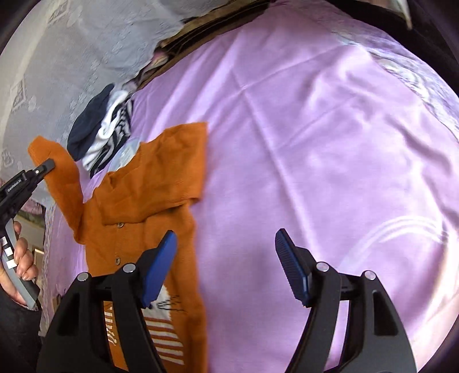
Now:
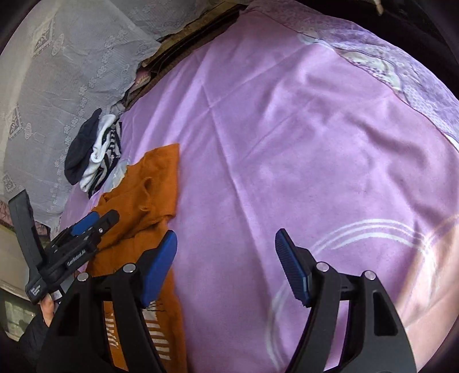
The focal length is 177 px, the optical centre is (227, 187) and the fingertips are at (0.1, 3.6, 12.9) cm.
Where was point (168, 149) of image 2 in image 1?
[194, 126]
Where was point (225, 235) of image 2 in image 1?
[268, 224]
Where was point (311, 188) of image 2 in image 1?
[360, 180]
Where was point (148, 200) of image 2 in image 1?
[166, 181]
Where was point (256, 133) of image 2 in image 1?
[300, 119]
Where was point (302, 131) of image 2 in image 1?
[348, 124]
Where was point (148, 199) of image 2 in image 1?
[167, 180]
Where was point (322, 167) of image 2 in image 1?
[369, 162]
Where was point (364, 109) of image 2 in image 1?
[401, 114]
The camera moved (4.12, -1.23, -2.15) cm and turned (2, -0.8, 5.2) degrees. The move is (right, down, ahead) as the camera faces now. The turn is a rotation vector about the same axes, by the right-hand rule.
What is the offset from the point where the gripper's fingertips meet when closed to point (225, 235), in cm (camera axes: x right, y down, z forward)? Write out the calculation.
In image 1: (268, 224)
Lens distortion: small
Corrected for the turn = (268, 224) rotated by (-2, 0.8, -5.2) degrees = (274, 227)
Parallax in x = 274 - 225 = 49 px
Pixels from centre = 274 - 227 = 47 px
Depth = (focal length * move right - pixels from centre * move ahead) / parallax = (177 * 4.12 - 47 * (-2.15)) / 49 = (729.24 - (-101.05)) / 49 = 830.29 / 49 = 16.9 cm
Right of the camera = (x - centre x) * depth / focal length = (225 - 227) * 16.9 / 177 = -0.2 cm
Down from the camera = (y - centre y) * depth / focal length = (235 - 187) * 16.9 / 177 = 4.6 cm
Offset = (right, down, depth) - fingertips = (-0.2, 4.6, 16.9) - (0.1, 3.6, 12.9) = (-0.3, 1.0, 4.0) cm
Is that point where the fingertips would close? no
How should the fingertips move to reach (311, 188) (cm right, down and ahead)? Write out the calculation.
In image 1: (360, 180)
Lens distortion: too large to triangulate
Depth ~ 13.7 cm
Right of the camera ~ 7.1 cm
Down from the camera ~ 0.1 cm
Offset = (right, down, depth) - fingertips = (7.1, 0.1, 13.7) - (0.1, 3.6, 12.9) = (7.0, -3.5, 0.8) cm
Is that point where the fingertips would close? no
